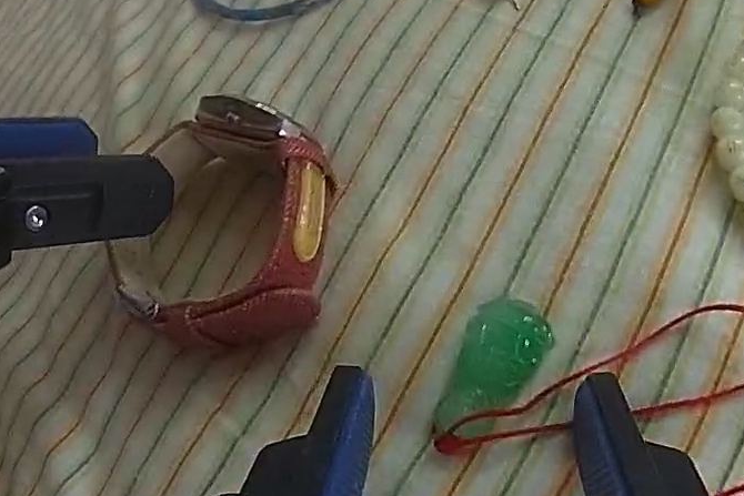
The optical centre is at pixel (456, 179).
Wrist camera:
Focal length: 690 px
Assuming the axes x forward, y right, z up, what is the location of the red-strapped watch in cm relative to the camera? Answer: (14.5, -3.3, 0.1)
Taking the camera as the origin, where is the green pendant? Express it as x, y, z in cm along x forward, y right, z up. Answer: (13.2, 0.8, -2.7)
